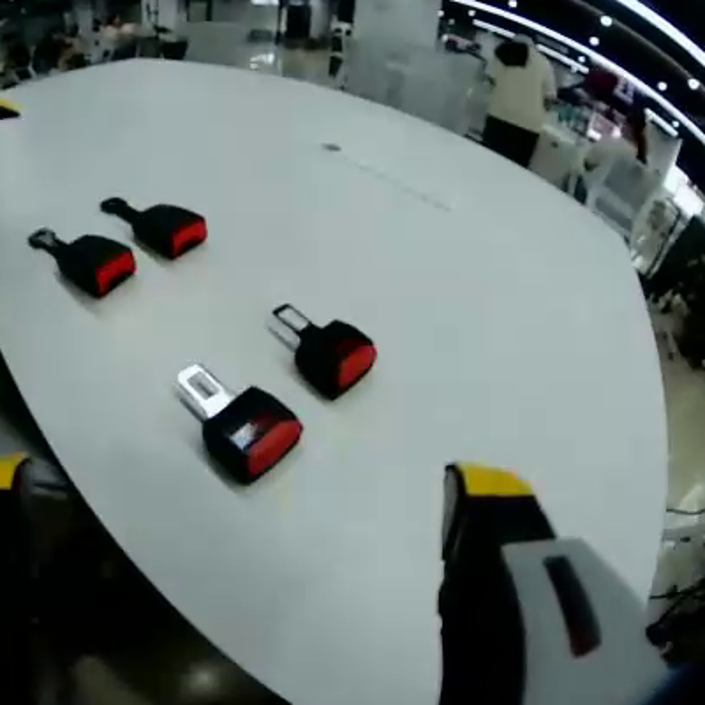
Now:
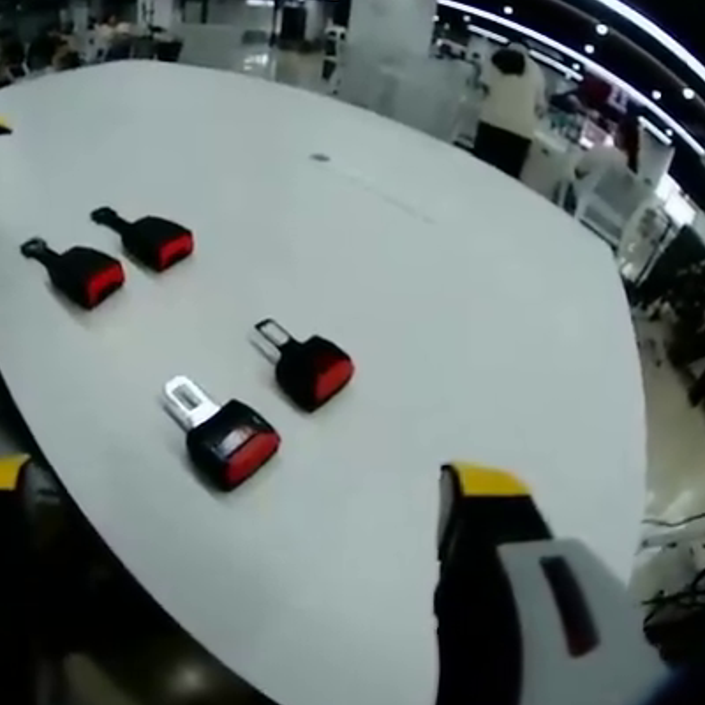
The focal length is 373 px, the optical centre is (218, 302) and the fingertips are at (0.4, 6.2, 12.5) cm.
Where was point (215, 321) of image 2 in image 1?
[230, 308]
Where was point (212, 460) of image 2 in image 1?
[231, 450]
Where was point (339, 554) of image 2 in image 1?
[365, 549]
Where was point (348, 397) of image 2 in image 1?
[370, 383]
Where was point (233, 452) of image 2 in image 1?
[253, 441]
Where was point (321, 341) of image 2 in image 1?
[342, 325]
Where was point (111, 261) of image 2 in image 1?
[122, 249]
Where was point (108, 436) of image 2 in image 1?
[119, 427]
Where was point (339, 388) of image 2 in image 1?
[362, 374]
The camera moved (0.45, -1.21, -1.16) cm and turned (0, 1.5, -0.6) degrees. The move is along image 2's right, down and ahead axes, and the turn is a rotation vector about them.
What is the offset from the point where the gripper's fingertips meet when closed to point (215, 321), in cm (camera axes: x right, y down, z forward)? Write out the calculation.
Same point in image 1: (230, 308)
Lens distortion: small
Without the rotation = (230, 308) rotated by (0, -1.5, 0.6) degrees = (220, 308)
Parallax in y = 308 - 321 = -13 px
Pixels from centre = 308 - 302 = 6 px
Depth = (focal length * move down - pixels from centre * move ahead) / parallax = (373 * (-1.21) - 6 * (-1.16)) / (-13) = (-451.33 - (-6.96)) / (-13) = -444.37 / (-13) = 34.2 cm
Right of the camera = (x - centre x) * depth / focal length = (215 - 218) * 34.2 / 373 = -0.3 cm
Down from the camera = (y - centre y) * depth / focal length = (321 - 302) * 34.2 / 373 = 1.7 cm
From the fingertips = (right, down, depth) - fingertips = (-0.3, 1.7, 34.2) - (0.4, 6.2, 12.5) = (-0.7, -4.5, 21.7) cm
Between the fingers? no
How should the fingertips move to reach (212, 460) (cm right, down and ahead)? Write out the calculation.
Same point in image 1: (231, 450)
Lens distortion: too large to triangulate
Depth: about 21.8 cm
Right of the camera: about -0.4 cm
Down from the camera: about 9.8 cm
From the fingertips = (right, down, depth) - fingertips = (-0.4, 9.8, 21.8) - (0.4, 6.2, 12.5) = (-0.8, 3.6, 9.3) cm
Between the fingers? no
